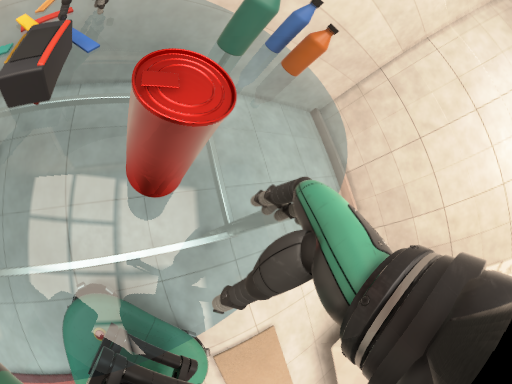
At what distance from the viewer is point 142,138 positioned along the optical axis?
11.2 centimetres

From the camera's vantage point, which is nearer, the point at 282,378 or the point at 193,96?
the point at 193,96

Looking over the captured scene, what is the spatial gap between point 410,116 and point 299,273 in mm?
1841

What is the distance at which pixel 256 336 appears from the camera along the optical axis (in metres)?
0.884

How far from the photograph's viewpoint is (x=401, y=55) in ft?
3.729

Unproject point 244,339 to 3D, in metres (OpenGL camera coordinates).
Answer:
(-0.062, -0.790, -0.863)

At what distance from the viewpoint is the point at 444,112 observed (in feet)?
3.215

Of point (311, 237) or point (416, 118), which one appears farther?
point (416, 118)

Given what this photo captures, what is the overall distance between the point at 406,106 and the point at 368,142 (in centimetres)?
50.8

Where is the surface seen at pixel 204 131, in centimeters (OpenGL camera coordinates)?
(-3.1, 3.7, -11.5)

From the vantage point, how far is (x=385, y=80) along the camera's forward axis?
1335 mm

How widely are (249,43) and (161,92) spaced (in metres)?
0.370

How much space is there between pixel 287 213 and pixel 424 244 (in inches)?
70.41

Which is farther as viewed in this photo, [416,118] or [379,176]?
[379,176]

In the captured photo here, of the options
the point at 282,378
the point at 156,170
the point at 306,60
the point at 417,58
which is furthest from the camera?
the point at 417,58

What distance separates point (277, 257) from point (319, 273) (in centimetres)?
2.6

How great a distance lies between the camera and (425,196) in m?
1.223

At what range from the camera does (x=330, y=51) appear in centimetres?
112.5

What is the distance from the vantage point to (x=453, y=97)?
880 mm

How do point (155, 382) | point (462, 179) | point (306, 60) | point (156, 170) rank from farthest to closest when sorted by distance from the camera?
point (462, 179)
point (306, 60)
point (155, 382)
point (156, 170)

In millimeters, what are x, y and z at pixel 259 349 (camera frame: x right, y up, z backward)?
(19, -870, -860)

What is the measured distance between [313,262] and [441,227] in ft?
5.989

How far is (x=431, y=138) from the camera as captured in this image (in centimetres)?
112.1
